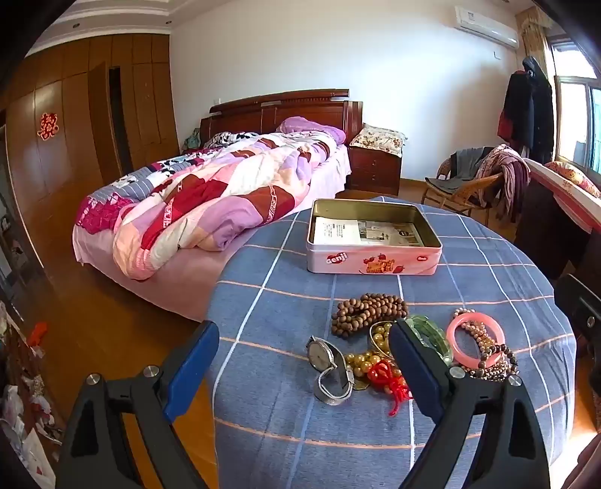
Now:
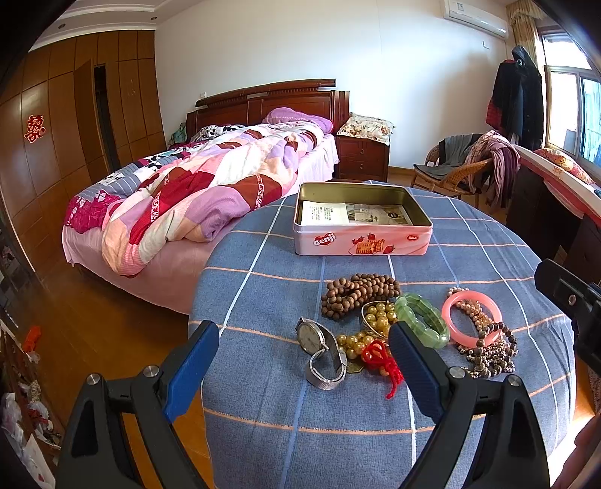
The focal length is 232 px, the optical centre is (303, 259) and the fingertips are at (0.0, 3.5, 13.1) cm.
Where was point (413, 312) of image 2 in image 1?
[419, 333]
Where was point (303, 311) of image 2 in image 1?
[314, 329]
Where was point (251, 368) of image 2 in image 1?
[262, 382]
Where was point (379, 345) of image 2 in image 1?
[384, 365]
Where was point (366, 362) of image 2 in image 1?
[371, 380]
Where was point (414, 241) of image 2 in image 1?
[424, 262]
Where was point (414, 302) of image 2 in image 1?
[420, 323]
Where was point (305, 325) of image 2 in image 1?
[315, 344]
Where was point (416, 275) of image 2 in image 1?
[424, 296]
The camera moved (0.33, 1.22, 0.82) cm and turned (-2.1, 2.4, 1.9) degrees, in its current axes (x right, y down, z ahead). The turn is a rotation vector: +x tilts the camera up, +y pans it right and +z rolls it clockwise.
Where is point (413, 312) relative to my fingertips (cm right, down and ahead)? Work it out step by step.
Same point in image 1: (419, 333)
Lens distortion: too large to triangulate
Depth by eye ≈ 19.7 cm
Right of the camera ≈ 10.4 cm
Down from the camera ≈ 5.0 cm
From the fingertips = (right, down, depth) - fingertips = (10.4, 5.0, 19.7) - (0.0, 3.5, 13.1) = (10.4, 1.5, 6.6) cm
Between the fingers? no
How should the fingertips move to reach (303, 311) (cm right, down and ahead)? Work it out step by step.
Same point in image 1: (314, 329)
Lens distortion: small
Corrected for the turn = (314, 329) rotated by (2.1, -2.4, -1.9) degrees = (306, 319)
Disparity in y = 319 - 311 = 8 px, too small to triangulate
Depth by eye ≈ 24.3 cm
Right of the camera ≈ 0.1 cm
Down from the camera ≈ 5.6 cm
From the fingertips = (right, down, depth) - fingertips = (0.1, 5.6, 24.3) - (0.0, 3.5, 13.1) = (0.1, 2.1, 11.2) cm
Between the fingers? no
